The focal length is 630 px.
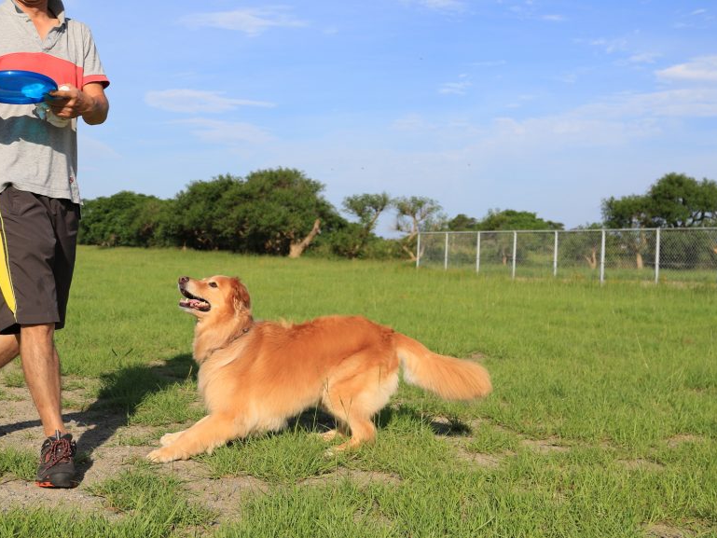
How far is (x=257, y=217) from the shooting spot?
34.5m

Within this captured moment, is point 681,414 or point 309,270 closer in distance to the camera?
point 681,414

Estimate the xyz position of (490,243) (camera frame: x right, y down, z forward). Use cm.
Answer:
(421, -80, 1999)

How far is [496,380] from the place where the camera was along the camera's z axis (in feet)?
17.9

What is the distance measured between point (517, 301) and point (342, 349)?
8.95 metres

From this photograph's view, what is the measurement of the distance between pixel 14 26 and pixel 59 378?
180 centimetres

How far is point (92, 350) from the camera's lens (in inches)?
255

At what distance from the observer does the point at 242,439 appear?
12.1ft

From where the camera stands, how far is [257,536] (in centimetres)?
229

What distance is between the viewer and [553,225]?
47467 mm

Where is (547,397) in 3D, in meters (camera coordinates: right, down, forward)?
(1.46, 0.99, 4.84)

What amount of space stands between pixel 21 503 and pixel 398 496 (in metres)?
1.59

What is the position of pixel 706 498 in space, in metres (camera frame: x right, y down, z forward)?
(1.57, 1.03, 2.84)

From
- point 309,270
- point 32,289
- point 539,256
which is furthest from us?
point 309,270

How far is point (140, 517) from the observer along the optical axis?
2.45 m

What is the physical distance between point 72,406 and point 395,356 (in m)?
2.38

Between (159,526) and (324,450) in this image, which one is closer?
(159,526)

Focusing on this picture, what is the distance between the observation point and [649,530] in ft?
8.58

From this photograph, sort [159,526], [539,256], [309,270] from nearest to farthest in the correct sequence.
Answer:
[159,526]
[539,256]
[309,270]

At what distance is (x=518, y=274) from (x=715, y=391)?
1360 centimetres

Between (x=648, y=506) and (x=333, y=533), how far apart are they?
1445mm

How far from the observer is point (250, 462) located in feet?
10.6

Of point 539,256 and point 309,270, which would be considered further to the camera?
point 309,270
